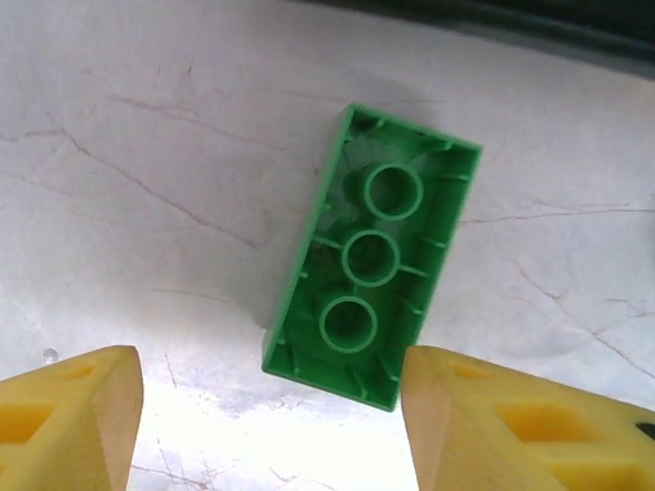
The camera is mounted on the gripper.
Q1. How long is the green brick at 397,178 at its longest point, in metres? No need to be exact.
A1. 0.07 metres

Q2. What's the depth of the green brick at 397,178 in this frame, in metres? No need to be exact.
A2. 0.12 metres

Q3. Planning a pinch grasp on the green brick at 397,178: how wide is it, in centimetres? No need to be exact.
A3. 3 centimetres

